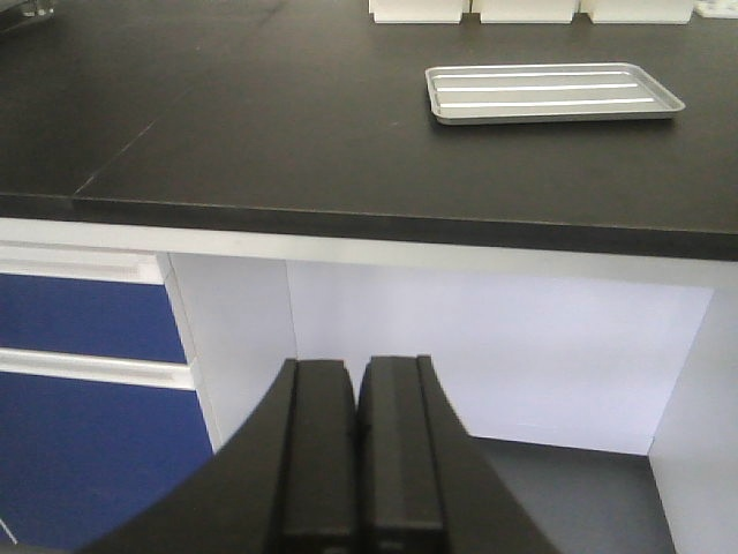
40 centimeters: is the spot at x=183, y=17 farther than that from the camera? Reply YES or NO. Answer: YES
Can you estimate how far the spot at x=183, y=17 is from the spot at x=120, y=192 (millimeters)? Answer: 611 millimeters
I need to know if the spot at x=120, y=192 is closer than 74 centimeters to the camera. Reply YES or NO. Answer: YES
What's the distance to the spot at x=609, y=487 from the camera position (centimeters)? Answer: 104.4 centimeters
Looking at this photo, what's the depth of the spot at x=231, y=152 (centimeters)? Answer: 51.7 centimeters
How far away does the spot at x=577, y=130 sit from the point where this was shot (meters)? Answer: 0.530 meters
